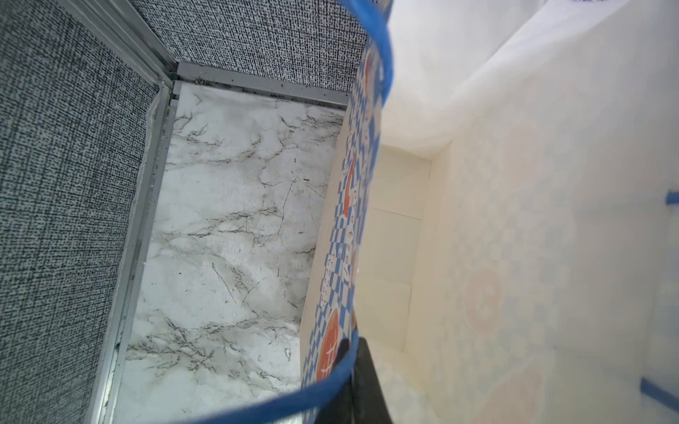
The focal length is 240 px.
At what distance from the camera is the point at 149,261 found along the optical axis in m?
0.312

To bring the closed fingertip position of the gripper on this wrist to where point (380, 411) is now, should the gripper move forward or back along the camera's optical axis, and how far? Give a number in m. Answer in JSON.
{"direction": "back", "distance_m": 0.036}

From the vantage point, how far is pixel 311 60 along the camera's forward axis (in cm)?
33.6

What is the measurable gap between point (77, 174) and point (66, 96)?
0.082 m

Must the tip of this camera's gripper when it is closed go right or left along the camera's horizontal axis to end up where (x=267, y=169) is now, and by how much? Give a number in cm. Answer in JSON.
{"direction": "left", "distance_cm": 11.3}

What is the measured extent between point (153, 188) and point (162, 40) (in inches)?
7.57

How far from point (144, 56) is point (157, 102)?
5.8 cm

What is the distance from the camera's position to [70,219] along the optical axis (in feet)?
0.931

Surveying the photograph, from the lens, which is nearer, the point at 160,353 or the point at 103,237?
the point at 160,353

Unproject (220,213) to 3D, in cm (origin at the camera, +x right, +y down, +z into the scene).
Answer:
(-17.5, -0.2, 32.5)

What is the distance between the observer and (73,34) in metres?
0.262

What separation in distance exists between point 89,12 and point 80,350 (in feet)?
1.277

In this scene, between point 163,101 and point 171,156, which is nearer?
point 171,156

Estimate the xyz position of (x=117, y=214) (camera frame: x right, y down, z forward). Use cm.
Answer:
(-33.4, -0.2, 34.3)

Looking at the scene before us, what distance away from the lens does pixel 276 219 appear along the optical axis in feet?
1.092

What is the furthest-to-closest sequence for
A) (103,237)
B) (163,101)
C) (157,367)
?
(163,101) → (103,237) → (157,367)

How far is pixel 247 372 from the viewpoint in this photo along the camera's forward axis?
0.312 meters

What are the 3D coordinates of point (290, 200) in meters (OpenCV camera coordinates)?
(-0.081, -0.020, 0.337)

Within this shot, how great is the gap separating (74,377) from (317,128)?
448 mm

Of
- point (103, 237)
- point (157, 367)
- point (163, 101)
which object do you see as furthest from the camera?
point (163, 101)

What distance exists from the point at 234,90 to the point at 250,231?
0.198 metres

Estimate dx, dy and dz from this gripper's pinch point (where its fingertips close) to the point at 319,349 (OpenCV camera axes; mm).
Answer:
(-15, 21, 42)

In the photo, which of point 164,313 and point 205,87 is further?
point 205,87

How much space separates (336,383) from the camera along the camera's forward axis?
2.76 inches

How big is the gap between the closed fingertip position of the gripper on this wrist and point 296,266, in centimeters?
24.7

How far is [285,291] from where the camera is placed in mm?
326

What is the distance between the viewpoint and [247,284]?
1.054ft
